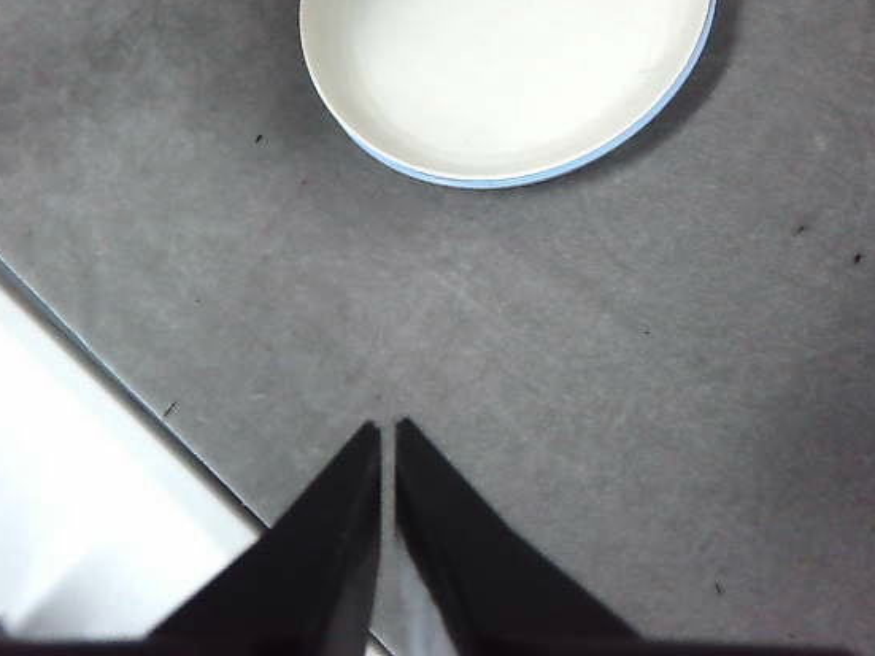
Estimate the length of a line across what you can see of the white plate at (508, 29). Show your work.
True span ≈ 20.2 cm
Edges: (300, 41), (705, 41)
Apparent span = 705 − 300 = 405 px
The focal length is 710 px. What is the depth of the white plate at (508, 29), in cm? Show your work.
Depth = focal length × true span ÷ apparent span = 710 × 20.2 ÷ 405 = 35.4 cm
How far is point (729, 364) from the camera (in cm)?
30.3
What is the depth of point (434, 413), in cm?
33.5
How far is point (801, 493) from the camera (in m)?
0.283
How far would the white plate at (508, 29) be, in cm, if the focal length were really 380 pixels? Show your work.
Depth = focal length × true span ÷ apparent span = 380 × 20.2 ÷ 405 = 19.0 cm
